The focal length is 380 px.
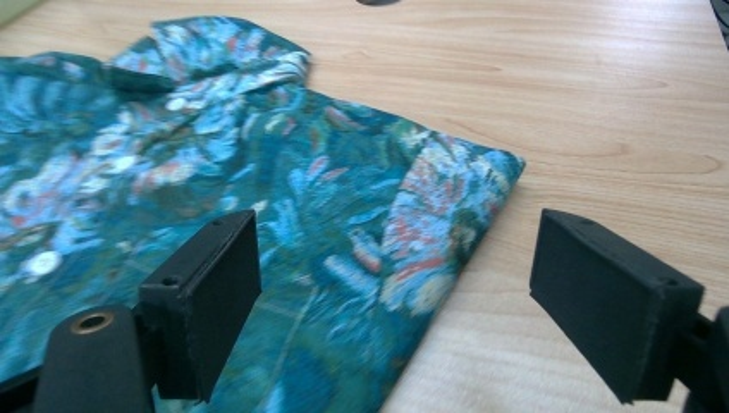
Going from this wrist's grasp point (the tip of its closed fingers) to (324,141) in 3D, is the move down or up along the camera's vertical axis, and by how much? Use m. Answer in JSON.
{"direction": "up", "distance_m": 0.041}

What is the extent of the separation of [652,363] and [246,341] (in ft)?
0.45

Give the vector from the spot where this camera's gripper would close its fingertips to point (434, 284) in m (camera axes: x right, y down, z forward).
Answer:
(0.019, 0.025, 0.038)

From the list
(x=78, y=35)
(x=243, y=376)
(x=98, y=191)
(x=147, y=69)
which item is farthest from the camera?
(x=78, y=35)

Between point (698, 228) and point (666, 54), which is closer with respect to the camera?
point (698, 228)

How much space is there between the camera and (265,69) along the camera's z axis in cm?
25.6

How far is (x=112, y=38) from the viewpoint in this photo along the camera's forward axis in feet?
1.09

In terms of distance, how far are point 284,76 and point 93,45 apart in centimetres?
20.8

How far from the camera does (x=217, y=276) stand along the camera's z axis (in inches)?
2.96

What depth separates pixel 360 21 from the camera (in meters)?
0.30

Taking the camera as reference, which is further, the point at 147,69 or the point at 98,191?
the point at 147,69

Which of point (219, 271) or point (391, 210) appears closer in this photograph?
point (219, 271)

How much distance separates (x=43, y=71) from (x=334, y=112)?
23.2 centimetres

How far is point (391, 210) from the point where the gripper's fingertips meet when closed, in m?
0.06

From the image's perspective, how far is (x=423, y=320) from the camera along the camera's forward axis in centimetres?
14.6

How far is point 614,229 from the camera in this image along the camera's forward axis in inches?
6.79

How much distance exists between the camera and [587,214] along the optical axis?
17.9 cm

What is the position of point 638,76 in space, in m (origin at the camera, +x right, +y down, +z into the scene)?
(0.170, -0.080, 0.230)

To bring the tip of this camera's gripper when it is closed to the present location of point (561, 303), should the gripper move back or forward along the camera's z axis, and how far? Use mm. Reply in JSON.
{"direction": "back", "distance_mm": 24}

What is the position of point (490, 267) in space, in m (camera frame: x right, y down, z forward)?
(0.057, 0.028, 0.168)

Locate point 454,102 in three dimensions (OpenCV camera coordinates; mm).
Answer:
(57, -65, 234)

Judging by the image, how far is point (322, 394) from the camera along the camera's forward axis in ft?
0.45

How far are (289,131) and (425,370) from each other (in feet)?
0.47

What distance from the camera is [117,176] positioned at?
222 mm

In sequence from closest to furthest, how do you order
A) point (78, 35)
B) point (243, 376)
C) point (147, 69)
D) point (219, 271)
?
point (219, 271) < point (243, 376) < point (147, 69) < point (78, 35)

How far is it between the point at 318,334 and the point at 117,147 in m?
0.19

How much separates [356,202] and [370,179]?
0.045 ft
